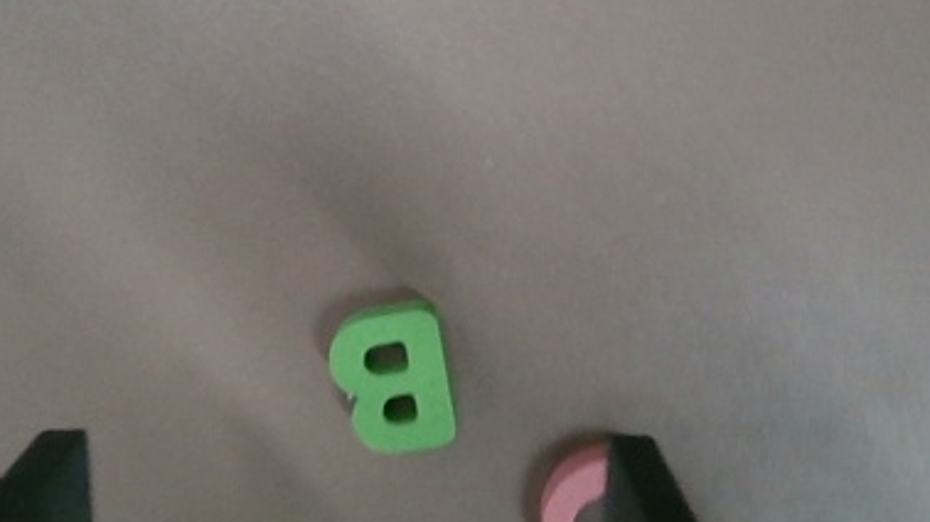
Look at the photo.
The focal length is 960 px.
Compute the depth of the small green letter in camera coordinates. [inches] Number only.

8

